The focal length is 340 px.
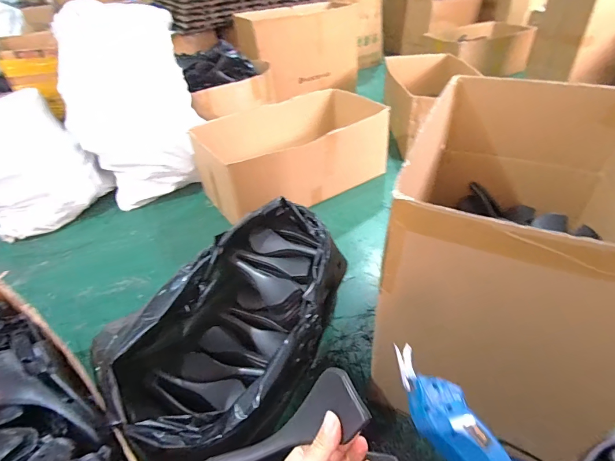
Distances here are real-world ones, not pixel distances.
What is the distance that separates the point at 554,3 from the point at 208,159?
2245 mm

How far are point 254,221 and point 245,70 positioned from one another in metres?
1.266

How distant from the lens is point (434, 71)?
1.878 m

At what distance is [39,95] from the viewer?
142.3 centimetres

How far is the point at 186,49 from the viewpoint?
2147mm

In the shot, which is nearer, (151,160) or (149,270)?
(149,270)

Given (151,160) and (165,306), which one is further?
(151,160)

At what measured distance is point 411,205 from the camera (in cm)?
45.4

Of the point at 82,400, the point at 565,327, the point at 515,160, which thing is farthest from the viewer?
the point at 515,160

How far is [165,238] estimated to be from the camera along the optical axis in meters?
1.345

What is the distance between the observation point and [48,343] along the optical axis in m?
0.688

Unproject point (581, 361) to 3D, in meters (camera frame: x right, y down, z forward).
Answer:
(0.447, 0.213, 0.543)

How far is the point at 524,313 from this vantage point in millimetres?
549

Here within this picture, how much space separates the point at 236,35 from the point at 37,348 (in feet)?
6.431

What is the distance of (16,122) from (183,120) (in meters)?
0.617

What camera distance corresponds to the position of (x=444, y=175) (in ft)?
3.282

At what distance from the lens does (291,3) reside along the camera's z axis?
2252mm

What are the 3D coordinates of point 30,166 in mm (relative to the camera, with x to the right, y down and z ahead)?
(-1094, -254, 1407)

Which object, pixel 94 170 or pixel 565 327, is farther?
pixel 94 170

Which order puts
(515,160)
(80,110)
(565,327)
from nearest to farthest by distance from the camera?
(565,327), (515,160), (80,110)

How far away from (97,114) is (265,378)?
139.8 centimetres

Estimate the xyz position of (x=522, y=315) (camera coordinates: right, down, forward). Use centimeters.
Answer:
(35.4, 14.0, 55.1)

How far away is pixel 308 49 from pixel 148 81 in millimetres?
945
